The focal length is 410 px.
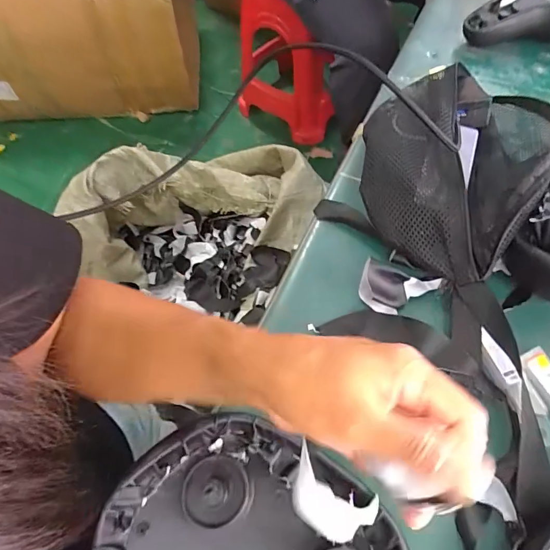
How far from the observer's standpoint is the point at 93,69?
136.0 centimetres

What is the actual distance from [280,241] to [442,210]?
0.427m

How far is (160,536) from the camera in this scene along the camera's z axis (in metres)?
0.261

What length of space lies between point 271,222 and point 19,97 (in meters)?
1.267

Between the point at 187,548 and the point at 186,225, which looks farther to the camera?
the point at 186,225

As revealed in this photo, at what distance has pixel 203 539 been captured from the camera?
266 mm

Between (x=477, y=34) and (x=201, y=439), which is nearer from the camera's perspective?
(x=201, y=439)

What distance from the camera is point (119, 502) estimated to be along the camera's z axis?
0.256m

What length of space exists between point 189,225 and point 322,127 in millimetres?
836

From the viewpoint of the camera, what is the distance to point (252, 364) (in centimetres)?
21.0

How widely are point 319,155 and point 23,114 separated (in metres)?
1.101

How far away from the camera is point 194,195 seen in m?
0.898

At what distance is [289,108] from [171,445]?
1480 millimetres

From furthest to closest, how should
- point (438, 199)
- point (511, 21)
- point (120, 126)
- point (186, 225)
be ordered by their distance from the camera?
point (120, 126) > point (186, 225) > point (511, 21) > point (438, 199)

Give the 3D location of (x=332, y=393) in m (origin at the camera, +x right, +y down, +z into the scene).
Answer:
(0.028, 0.052, 0.188)

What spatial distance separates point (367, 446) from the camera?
186 mm

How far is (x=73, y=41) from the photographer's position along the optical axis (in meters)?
1.293

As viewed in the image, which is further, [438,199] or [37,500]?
[438,199]

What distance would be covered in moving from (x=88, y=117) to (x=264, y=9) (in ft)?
2.696

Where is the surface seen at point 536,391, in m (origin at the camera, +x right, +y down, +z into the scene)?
(0.214, 0.093, 0.321)

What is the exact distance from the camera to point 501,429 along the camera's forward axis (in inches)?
12.53

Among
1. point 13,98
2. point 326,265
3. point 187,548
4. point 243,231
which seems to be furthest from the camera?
point 13,98

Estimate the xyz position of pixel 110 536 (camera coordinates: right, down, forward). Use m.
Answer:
(-0.088, 0.143, 0.251)
